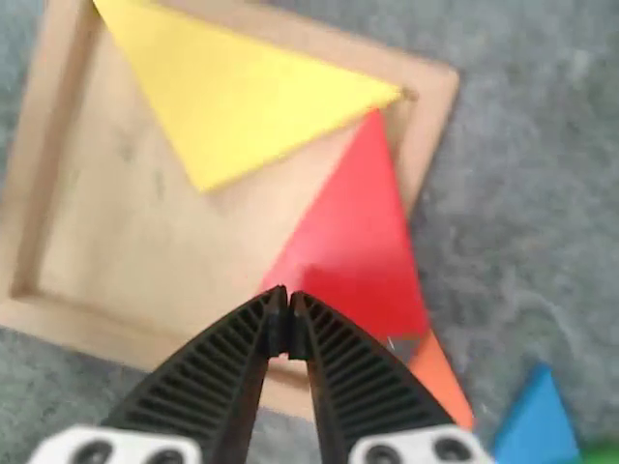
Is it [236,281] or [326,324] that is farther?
[236,281]

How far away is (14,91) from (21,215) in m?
0.040

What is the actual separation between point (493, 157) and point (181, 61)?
0.333 ft

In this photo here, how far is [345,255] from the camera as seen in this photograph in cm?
13.5

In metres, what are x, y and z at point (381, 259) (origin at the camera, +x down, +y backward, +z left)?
(0.008, -0.133, -0.019)

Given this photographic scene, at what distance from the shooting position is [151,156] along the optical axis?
0.142 metres

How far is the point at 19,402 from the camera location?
15.8 centimetres

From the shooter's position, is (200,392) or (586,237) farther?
(586,237)

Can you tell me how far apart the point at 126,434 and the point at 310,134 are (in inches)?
3.59

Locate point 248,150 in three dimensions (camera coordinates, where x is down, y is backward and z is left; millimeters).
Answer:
(-25, -133, 22)

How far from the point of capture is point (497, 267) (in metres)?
0.145

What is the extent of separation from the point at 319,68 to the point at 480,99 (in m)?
0.052

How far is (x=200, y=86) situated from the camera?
0.132 metres

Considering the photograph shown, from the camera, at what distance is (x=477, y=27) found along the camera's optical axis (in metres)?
0.135

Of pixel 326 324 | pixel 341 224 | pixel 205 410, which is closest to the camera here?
pixel 205 410

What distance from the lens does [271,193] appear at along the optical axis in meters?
0.142

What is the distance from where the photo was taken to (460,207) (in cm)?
14.3

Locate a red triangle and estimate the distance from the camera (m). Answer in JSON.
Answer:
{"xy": [358, 243], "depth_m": 0.134}
